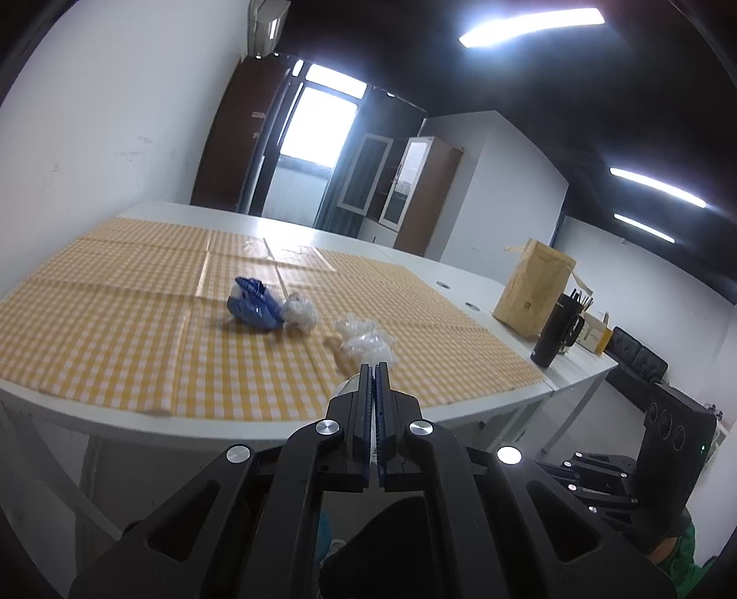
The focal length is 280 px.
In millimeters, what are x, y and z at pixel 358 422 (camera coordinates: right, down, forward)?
(-5, 38, 86)

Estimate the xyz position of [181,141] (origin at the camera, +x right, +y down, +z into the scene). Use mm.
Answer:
(-1141, -979, 1197)

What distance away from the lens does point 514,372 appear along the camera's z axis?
0.614 metres

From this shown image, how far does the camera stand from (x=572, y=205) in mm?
4175

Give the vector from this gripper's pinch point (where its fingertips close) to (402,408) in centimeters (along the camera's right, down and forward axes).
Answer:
(1.1, 0.1, -3.6)

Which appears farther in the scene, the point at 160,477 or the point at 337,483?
the point at 160,477

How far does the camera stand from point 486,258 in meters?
3.030

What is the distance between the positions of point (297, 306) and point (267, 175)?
3.357 m

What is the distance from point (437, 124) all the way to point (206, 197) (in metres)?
2.862

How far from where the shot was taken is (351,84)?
9.689 feet

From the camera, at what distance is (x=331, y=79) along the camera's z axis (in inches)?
111.65

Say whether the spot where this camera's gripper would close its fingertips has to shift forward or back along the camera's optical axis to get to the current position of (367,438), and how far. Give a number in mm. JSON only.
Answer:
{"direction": "back", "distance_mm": 50}

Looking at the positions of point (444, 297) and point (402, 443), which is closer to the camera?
point (402, 443)

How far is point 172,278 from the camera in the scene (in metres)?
0.456

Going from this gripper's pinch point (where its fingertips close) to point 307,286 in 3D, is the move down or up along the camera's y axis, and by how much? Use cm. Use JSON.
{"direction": "up", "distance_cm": 8.0}

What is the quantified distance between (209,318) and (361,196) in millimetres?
3361

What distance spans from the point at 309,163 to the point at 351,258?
3026 millimetres

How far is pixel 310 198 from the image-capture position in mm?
3656

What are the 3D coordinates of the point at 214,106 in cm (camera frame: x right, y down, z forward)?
(-126.2, -158.7, 158.3)

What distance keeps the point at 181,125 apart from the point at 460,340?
1746 millimetres

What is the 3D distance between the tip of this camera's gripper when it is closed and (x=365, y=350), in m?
0.275

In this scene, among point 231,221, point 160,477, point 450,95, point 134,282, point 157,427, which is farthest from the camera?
point 450,95

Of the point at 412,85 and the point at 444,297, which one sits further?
the point at 412,85

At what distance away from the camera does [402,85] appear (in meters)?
2.912

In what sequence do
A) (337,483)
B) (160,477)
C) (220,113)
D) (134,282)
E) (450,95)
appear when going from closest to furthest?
(337,483), (134,282), (160,477), (220,113), (450,95)

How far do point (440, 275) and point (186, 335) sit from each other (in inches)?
47.66

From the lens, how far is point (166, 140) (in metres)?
0.953
